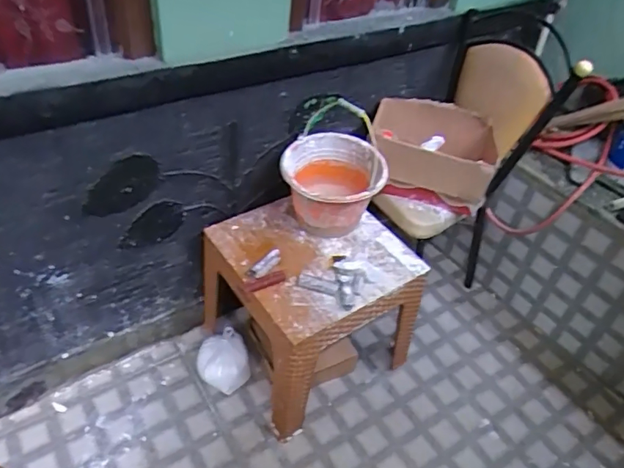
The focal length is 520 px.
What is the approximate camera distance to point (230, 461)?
4.622 feet

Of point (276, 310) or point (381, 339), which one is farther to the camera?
point (381, 339)

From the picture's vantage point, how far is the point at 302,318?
4.095ft

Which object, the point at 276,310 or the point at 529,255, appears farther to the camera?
the point at 529,255

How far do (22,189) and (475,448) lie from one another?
1353 mm

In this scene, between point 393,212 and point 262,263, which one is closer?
point 262,263

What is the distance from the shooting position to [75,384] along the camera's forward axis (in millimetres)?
1506

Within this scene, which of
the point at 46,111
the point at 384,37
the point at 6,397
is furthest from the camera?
the point at 6,397

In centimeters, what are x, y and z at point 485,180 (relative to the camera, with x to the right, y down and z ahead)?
(45.0, -13.7, 132.3)

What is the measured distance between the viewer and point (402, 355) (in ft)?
5.369

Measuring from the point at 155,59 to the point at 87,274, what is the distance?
59.0 centimetres

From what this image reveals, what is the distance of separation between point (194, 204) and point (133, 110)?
1.159 ft

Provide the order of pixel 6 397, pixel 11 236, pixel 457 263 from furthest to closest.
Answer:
pixel 457 263, pixel 6 397, pixel 11 236

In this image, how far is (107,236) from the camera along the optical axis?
1284 mm

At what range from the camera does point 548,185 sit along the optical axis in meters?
1.512

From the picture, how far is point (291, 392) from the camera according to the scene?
1.330 meters

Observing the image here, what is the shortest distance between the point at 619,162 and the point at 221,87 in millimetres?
1128

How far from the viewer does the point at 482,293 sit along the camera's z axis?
1856 millimetres

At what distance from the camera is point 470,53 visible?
1397 mm

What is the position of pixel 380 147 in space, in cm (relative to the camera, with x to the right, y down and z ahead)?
(19.3, -24.0, 143.4)

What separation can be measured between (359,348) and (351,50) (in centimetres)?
94.4

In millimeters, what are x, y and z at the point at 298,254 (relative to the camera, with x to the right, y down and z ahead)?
(-37, 54, 1389)

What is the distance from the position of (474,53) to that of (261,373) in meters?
1.119
